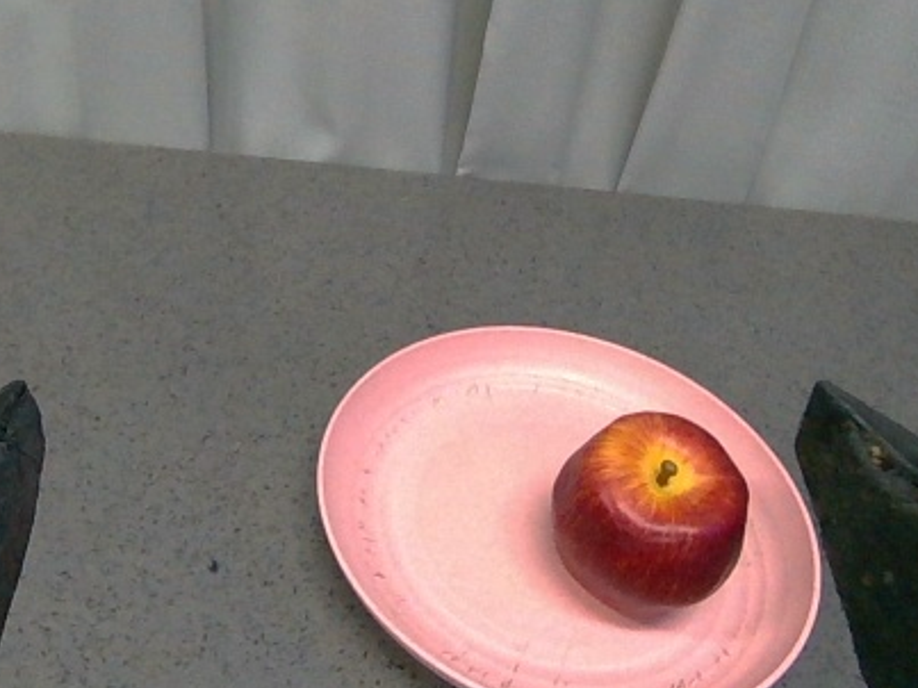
To center on the plate at [440, 509], the arm must translate right.
In end-effector coordinates, the vertical delta from the gripper's pointing axis to the plate at [440, 509] is 10.4 inches down.
The forward distance from the fingertips along the approach axis to the plate at [440, 509] is 9.4 inches.
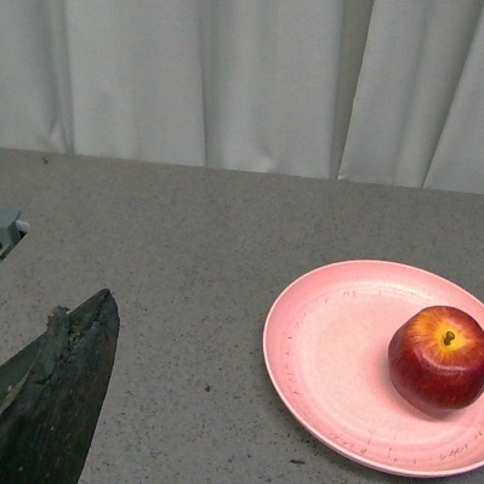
To center on the plate at [331, 343], the arm must translate right.
In end-effector coordinates, the vertical delta from the gripper's pointing axis to the plate at [331, 343] is 10.4 inches down.
The forward distance from the fingertips along the approach axis to the plate at [331, 343] is 10.0 inches.
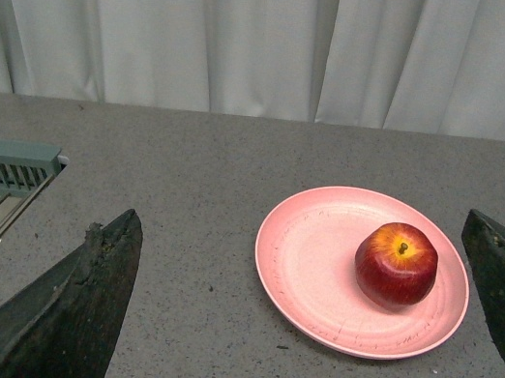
To center on the apple at [396, 265], the arm must translate right.
In end-effector coordinates, the vertical delta from the gripper's pointing axis to the apple at [396, 265] is 8.1 inches down.
The forward distance from the fingertips along the approach axis to the apple at [396, 265] is 7.1 inches.
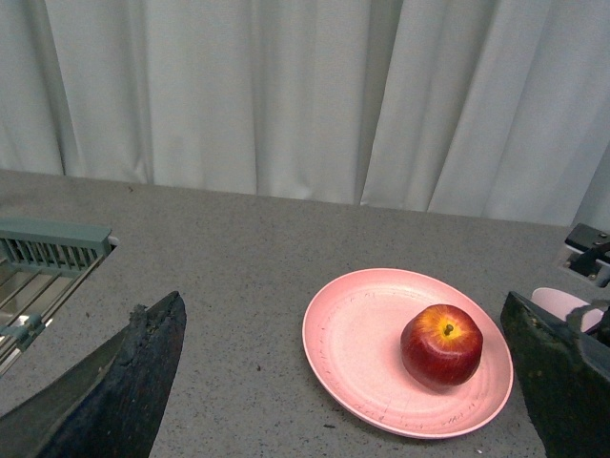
To center on the apple at [442, 344], the arm must translate right.
In end-effector coordinates, the vertical delta from the gripper's pointing axis to the apple at [442, 344] is 8.1 inches down.
The forward distance from the fingertips along the approach axis to the apple at [442, 344] is 7.2 inches.
